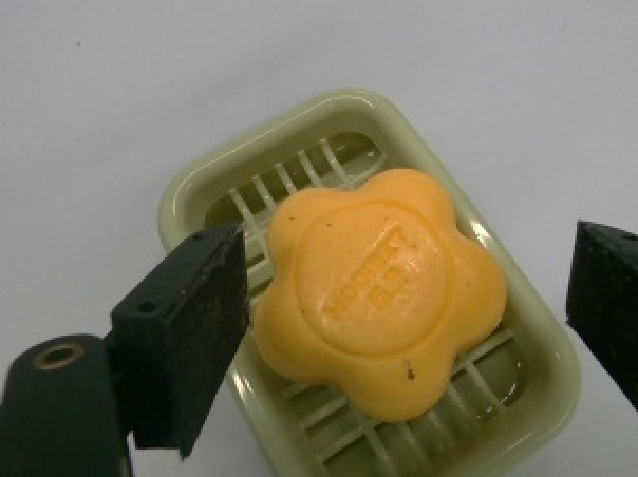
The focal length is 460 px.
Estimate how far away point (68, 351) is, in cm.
6.5
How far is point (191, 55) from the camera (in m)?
0.199
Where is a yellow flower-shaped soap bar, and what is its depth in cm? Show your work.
Location: (383, 302)
Edges: (269, 235), (485, 336)
Span in pixels = √((485 − 269)² + (336 − 235)²) = 238 px
True span ≈ 6.0 cm
Distance = focal length × true span ÷ span in pixels = 460 × 6.0 ÷ 238 = 11.6 cm
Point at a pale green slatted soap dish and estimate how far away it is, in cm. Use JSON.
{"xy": [345, 138], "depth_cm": 16.0}
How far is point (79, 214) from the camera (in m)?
0.175
